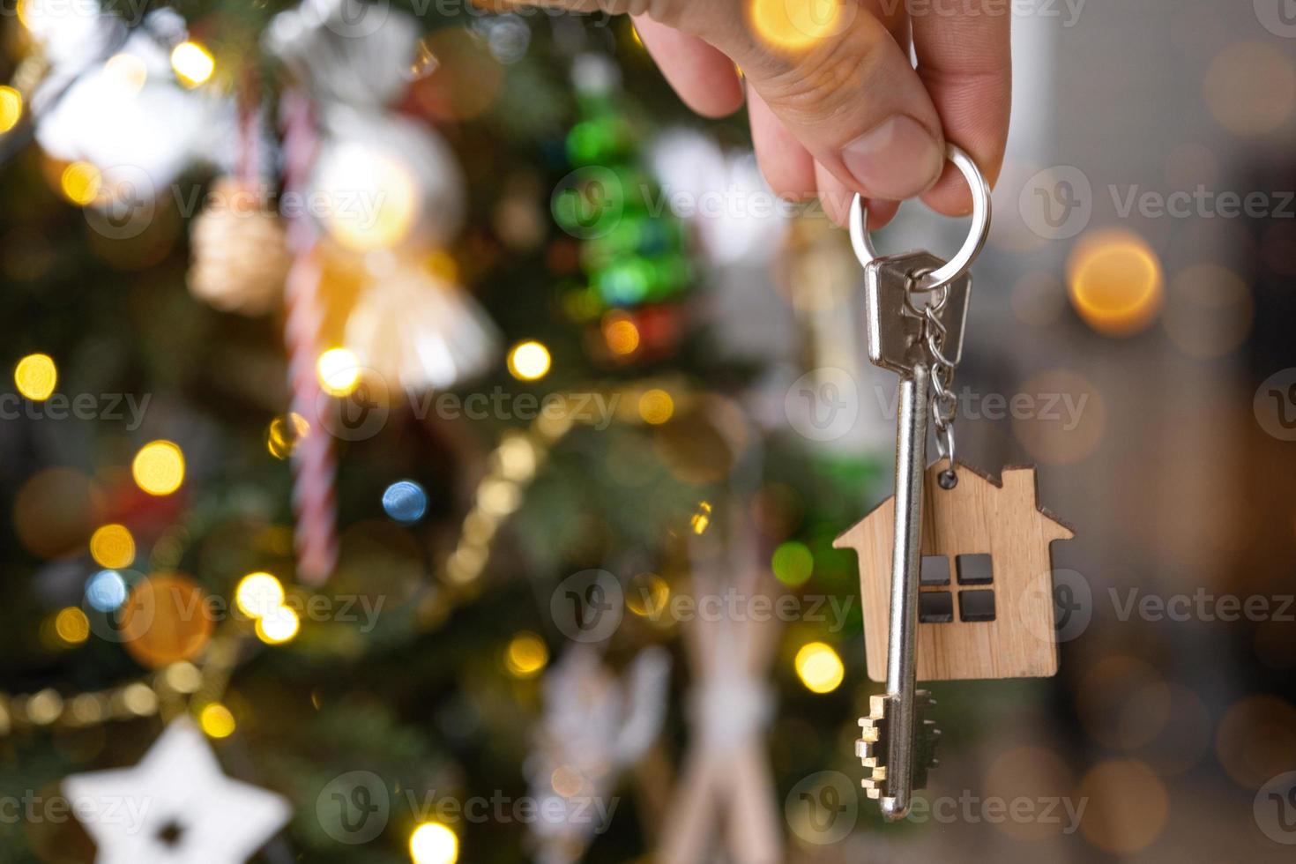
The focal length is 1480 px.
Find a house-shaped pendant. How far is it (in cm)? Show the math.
Pixel: (968, 579)
Endpoints: (963, 678), (971, 471)
Apparent span = √((971 − 963)² + (678 − 471)²) = 207 px
Physical span ≈ 3.7 cm
Distance from the camera = focal length × physical span / apparent span = 1480 × 3.7 / 207 = 26.5 cm
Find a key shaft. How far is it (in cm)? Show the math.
Pixel: (904, 584)
Endpoints: (896, 817), (915, 367)
Apparent span = √((915 − 896)² + (817 − 367)²) = 450 px
Physical span ≈ 7.8 cm
Distance from the camera = focal length × physical span / apparent span = 1480 × 7.8 / 450 = 25.7 cm
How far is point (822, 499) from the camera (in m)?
0.552
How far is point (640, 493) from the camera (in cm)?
46.4
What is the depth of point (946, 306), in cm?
27.6
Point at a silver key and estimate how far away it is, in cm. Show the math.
Pixel: (907, 358)
Endpoints: (896, 816), (915, 253)
Apparent span = √((915 − 896)² + (816 − 253)²) = 563 px
Physical span ≈ 9.9 cm
Distance from the camera = focal length × physical span / apparent span = 1480 × 9.9 / 563 = 26.0 cm
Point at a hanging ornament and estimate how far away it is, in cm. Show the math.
Pixel: (303, 364)
Endpoints: (295, 93), (319, 582)
Apparent span = √((319 − 295)² + (582 − 93)²) = 490 px
Physical span ≈ 15.1 cm
Distance from the camera = focal length × physical span / apparent span = 1480 × 15.1 / 490 = 45.6 cm
